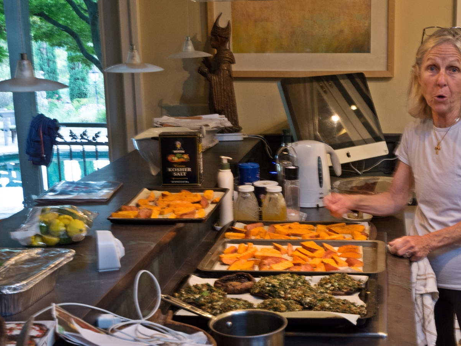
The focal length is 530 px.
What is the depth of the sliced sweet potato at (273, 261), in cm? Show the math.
Opposite edges: (262, 258), (287, 260)
Real size: about 6.5 cm
Size in pixels = sqrt((287 - 262)^2 + (260 - 258)^2) = 25 px
Depth = focal length * real size / size in pixels = 530 * 6.5 / 25 = 137.8 cm
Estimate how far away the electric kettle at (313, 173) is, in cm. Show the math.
Opposite edges: (314, 140), (314, 207)
Real size: about 27.4 cm
Size in pixels = 207 - 140 = 67 px
Depth = focal length * real size / size in pixels = 530 * 27.4 / 67 = 216.7 cm
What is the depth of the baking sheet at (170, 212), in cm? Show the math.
Opposite edges: (107, 218), (227, 189)
Real size: about 35.2 cm
Size in pixels = sqrt((227 - 107)^2 + (218 - 189)^2) = 123 px
Depth = focal length * real size / size in pixels = 530 * 35.2 / 123 = 151.7 cm
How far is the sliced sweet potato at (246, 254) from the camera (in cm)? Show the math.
Opposite edges: (239, 259), (256, 248)
Real size: about 5.8 cm
Size in pixels = sqrt((256 - 239)^2 + (259 - 248)^2) = 20 px
Depth = focal length * real size / size in pixels = 530 * 5.8 / 20 = 153.7 cm
